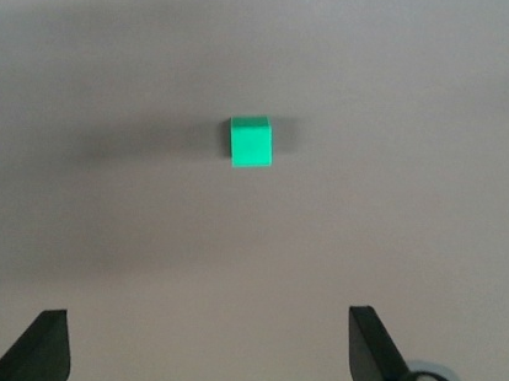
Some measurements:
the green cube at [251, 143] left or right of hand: Right.
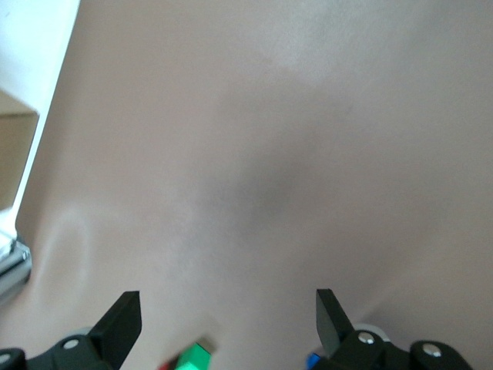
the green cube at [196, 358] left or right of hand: Left.
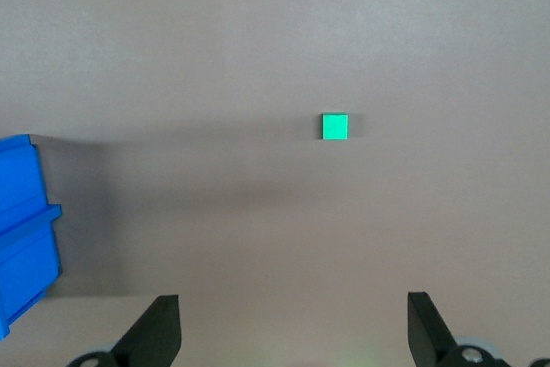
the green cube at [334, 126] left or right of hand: Right.
